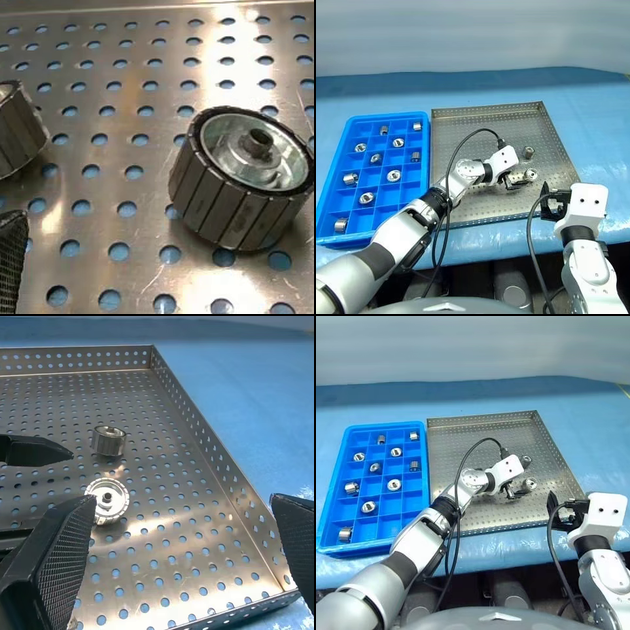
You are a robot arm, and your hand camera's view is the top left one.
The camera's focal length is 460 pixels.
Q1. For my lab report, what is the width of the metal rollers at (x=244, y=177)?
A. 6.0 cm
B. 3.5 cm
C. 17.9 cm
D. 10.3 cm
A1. B

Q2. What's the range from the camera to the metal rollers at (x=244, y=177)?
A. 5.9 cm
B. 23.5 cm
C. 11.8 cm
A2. C

